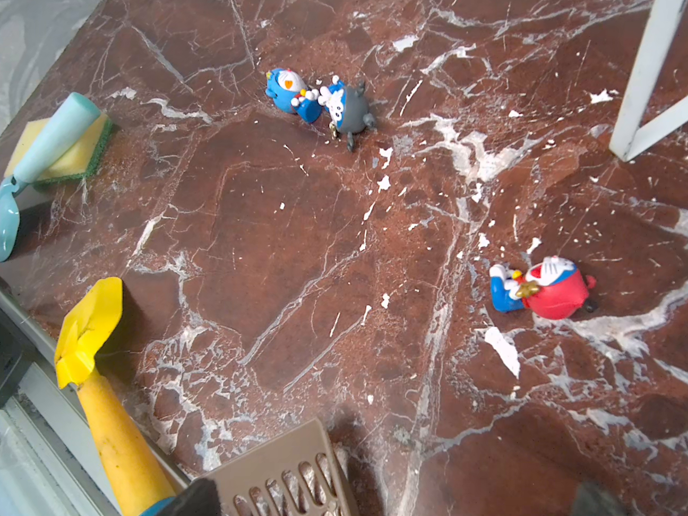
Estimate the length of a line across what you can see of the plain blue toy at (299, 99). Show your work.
True span ≈ 5.1 cm
Opposite edges: (267, 73), (318, 116)
Span in the image = √((318 − 267)² + (116 − 73)²) = 67 px
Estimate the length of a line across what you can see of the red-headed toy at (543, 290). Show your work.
True span ≈ 2.5 cm
Opposite edges: (542, 261), (544, 317)
Span in the image = √((544 − 542)² + (317 − 261)²) = 56 px
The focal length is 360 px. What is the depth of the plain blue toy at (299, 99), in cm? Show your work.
Depth = focal length × true span ÷ span in the image = 360 × 5.1 ÷ 67 = 27.4 cm
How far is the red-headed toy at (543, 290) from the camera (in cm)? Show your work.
Depth = focal length × true span ÷ span in the image = 360 × 2.5 ÷ 56 = 16.1 cm
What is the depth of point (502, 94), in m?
0.244
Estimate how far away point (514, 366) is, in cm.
18.7
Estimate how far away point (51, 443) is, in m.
0.279
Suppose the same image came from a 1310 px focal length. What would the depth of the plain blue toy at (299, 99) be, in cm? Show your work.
Depth = focal length × true span ÷ span in the image = 1310 × 5.1 ÷ 67 = 99.7 cm
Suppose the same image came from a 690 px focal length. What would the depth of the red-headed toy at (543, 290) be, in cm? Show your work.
Depth = focal length × true span ÷ span in the image = 690 × 2.5 ÷ 56 = 30.8 cm
